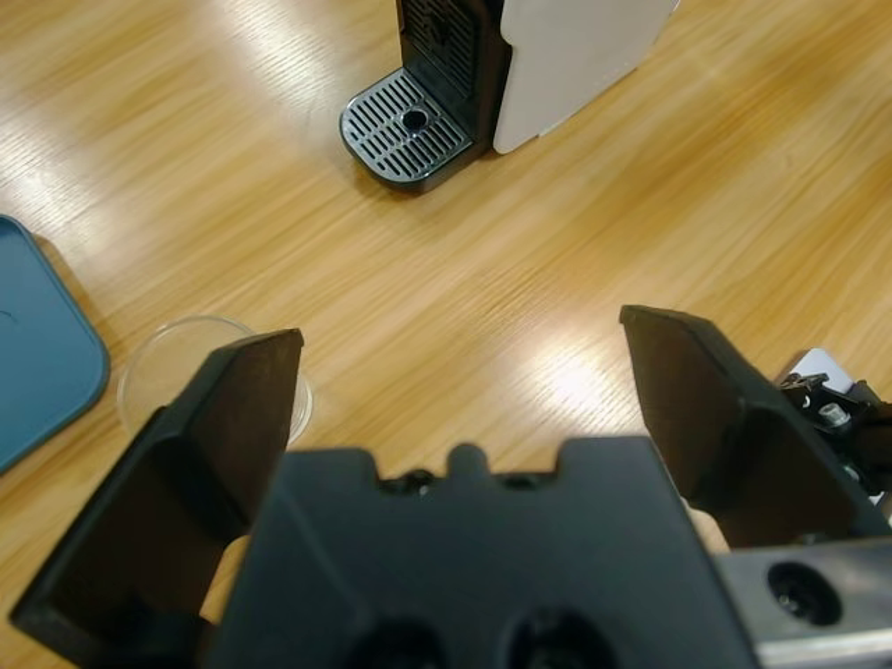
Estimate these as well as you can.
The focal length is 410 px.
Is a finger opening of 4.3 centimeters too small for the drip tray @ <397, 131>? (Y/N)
Y
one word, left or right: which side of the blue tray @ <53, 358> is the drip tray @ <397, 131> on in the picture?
right
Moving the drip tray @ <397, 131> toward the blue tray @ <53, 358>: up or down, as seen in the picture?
down
